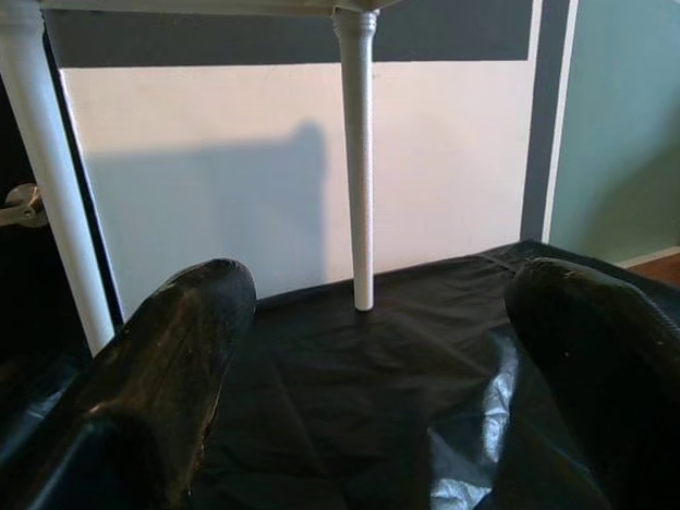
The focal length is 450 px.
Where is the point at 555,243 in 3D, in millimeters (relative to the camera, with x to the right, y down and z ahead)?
(498, -26, 1016)

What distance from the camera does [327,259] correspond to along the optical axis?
752mm

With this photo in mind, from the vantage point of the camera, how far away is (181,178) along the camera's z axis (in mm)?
630

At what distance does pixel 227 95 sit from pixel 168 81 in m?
0.077

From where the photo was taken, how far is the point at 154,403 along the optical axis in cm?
6.0

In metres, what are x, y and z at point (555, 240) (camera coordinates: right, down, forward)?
(0.497, -0.034, 1.014)

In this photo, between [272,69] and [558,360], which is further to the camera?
[272,69]

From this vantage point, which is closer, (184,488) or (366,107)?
(184,488)

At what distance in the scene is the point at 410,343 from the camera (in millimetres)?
537

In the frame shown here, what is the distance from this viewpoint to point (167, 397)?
0.208ft

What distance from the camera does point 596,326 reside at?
7.1 centimetres

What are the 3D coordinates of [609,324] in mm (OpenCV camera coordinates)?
(42, 11, 69)

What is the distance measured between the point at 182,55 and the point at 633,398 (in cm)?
63.8

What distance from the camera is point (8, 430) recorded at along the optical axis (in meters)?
0.422

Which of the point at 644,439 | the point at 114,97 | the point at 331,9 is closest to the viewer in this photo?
the point at 644,439

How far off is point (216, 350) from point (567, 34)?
39.75 inches

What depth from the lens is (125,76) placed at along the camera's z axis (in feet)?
1.855

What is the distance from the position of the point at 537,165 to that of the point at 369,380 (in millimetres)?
664

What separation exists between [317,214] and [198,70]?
27.1cm

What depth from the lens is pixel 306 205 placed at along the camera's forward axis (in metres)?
0.712

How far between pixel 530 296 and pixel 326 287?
2.131 ft

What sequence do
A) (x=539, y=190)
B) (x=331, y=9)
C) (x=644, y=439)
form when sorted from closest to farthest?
1. (x=644, y=439)
2. (x=331, y=9)
3. (x=539, y=190)

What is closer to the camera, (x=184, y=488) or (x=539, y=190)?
(x=184, y=488)
